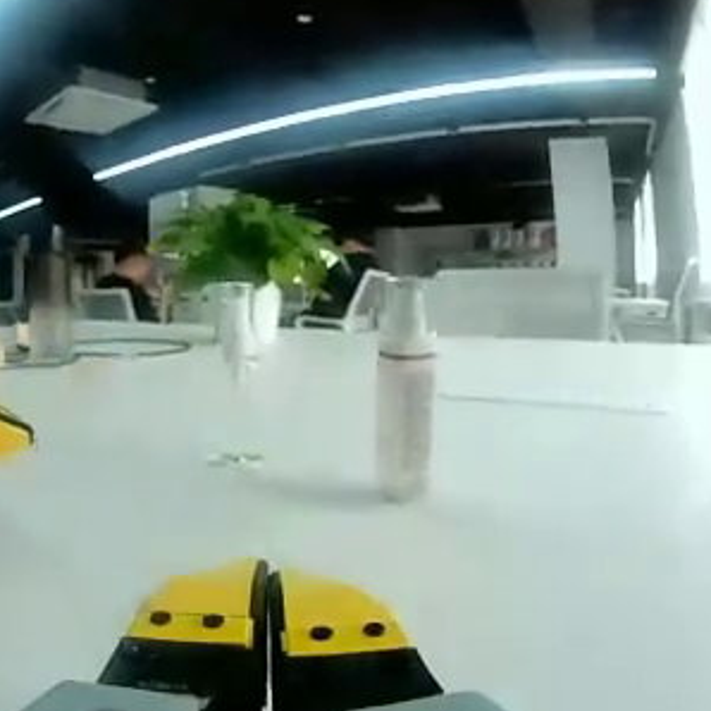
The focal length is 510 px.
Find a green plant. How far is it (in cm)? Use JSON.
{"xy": [246, 237], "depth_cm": 94.7}
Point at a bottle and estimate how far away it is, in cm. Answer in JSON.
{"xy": [404, 344], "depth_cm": 26.4}
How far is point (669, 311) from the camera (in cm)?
212.4
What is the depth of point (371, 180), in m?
5.415
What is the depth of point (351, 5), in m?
2.678
